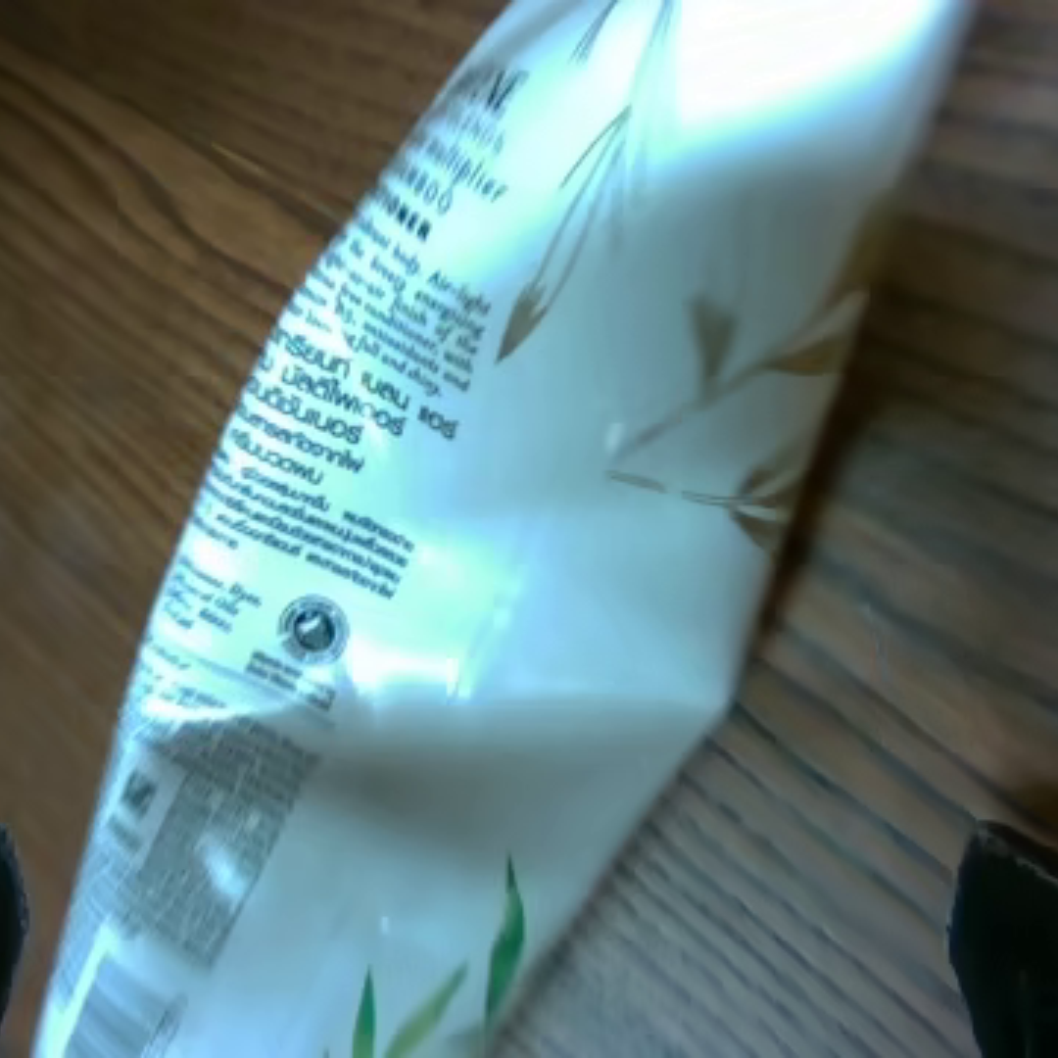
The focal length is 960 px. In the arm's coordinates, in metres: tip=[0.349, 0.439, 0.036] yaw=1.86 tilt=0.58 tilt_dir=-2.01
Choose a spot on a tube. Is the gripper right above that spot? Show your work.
Tube: at (451, 627)
Where the gripper would land: (576, 798)
Error right in the image: about -0.012 m
Error up in the image: about 0.022 m
Image right, in the arm's axes = (cos(yaw), sin(yaw)) = (cos(1.86), sin(1.86)) = (-0.285, 0.958)
Image up, in the arm's axes = (-sin(yaw), cos(yaw)) = (-0.958, -0.285)
Move = error right * image right + error up * image up = -0.012 * (-0.285, 0.958) + 0.022 * (-0.958, -0.285) = (-0.018, -0.018) m
Target = tip + move = (0.349, 0.439) + (-0.018, -0.018) = (0.331, 0.421) m
Length of the move = sqrt((-0.018)^2 + (-0.018)^2) = 0.025 m
Lined up (within 0.02 m)? 0.025 >= 0.02, so no
